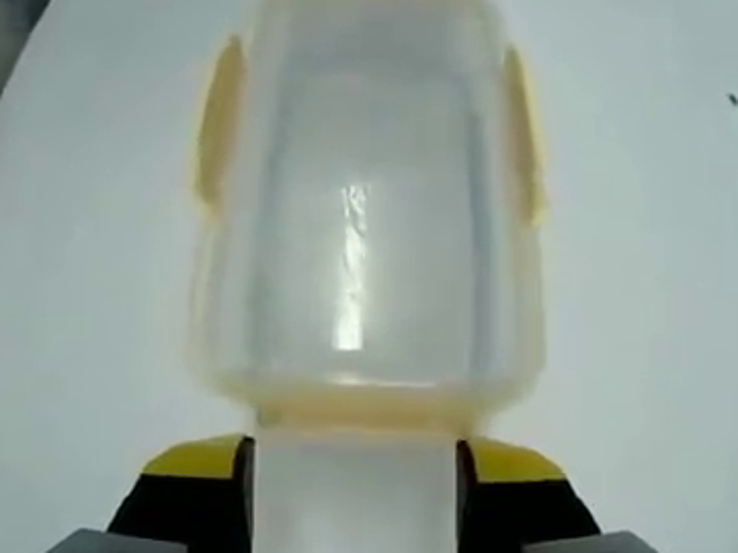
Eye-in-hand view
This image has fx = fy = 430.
> How far do you reckon the spot at (42, 463) is from the spot at (616, 398) (cm)?
roughly 30.7 centimetres
> What distance is the spot at (42, 463) from the camera at (cm)?
roughly 17.2 centimetres
> What's the z-distance of the spot at (616, 398) from the camera (cm)?
roughly 19.0 centimetres
> Estimate the camera's range to the spot at (607, 517). In cm, please.
roughly 17.5 centimetres
> For this image, determine the depth of the spot at (324, 289). In cm, please.
roughly 20.0 centimetres
> What distance is there between the spot at (607, 517) and the spot at (324, 289) (cm)?
roughly 19.0 centimetres
